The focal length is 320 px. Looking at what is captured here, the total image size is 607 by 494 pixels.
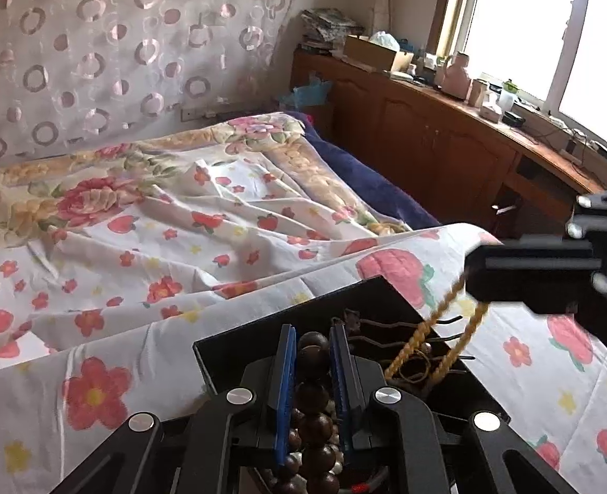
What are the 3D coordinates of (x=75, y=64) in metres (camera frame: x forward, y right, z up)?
(1.132, -1.179, 0.938)

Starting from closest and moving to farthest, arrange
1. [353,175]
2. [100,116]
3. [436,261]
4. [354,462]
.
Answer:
[354,462], [436,261], [353,175], [100,116]

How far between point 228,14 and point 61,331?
179.4cm

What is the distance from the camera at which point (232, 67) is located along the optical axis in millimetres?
1669

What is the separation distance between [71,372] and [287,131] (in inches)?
43.14

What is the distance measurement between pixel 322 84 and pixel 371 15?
2.030ft

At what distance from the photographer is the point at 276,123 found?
1177 mm

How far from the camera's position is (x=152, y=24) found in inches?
49.35

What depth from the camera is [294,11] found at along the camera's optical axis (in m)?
1.628

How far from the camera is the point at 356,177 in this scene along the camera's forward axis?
3.324 feet

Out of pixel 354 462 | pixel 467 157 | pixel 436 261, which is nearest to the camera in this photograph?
pixel 354 462

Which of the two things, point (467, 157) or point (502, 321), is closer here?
point (502, 321)

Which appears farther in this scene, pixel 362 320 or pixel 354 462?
pixel 362 320

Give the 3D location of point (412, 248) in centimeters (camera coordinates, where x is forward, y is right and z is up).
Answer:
(33.0, 11.7, -0.1)

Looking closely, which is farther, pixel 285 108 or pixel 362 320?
pixel 285 108

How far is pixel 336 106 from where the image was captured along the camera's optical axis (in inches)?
67.74

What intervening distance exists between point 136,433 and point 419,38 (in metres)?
2.097

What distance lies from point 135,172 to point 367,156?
1195 millimetres

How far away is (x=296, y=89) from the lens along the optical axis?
1579 millimetres

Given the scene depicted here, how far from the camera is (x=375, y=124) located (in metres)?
1.552

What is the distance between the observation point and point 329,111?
5.639ft

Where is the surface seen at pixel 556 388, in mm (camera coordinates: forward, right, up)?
(206, 234, -131)

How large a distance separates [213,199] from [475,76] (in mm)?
1449
